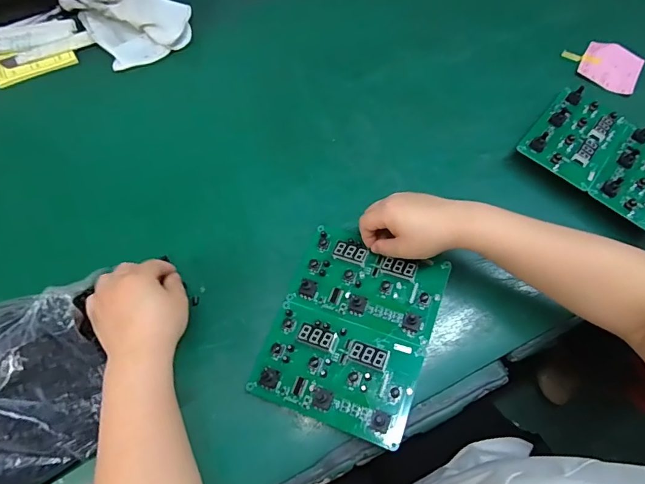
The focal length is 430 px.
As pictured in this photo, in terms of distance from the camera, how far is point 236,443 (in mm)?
451

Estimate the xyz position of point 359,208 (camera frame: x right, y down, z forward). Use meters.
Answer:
(0.049, -0.044, 0.538)

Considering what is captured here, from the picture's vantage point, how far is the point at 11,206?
563 mm

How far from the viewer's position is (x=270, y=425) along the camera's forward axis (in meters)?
0.46

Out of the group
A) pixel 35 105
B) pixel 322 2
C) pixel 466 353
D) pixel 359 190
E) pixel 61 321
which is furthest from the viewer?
pixel 322 2

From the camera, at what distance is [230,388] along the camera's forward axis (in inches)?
18.29

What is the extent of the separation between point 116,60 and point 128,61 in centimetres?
1.6

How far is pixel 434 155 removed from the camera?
58.4 cm

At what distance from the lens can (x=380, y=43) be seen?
25.11 inches

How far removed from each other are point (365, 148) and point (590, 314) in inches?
13.01

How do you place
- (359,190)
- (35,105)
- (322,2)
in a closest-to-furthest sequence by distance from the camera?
1. (359,190)
2. (35,105)
3. (322,2)

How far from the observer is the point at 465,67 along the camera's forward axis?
63.3cm

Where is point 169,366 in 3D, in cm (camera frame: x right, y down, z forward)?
(-13.1, 10.8, 39.6)

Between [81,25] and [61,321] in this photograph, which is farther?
[81,25]

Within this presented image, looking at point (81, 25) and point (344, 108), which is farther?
point (81, 25)

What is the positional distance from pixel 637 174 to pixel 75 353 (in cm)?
67.0

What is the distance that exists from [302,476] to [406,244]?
0.25m

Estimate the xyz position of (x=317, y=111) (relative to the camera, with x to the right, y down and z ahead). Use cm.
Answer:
(-0.4, -18.2, 59.2)

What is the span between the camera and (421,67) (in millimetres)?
621

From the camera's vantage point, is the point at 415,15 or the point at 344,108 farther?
the point at 415,15

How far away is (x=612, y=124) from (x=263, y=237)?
0.49 metres

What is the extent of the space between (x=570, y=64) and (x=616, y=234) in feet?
0.94

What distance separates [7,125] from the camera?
607 millimetres
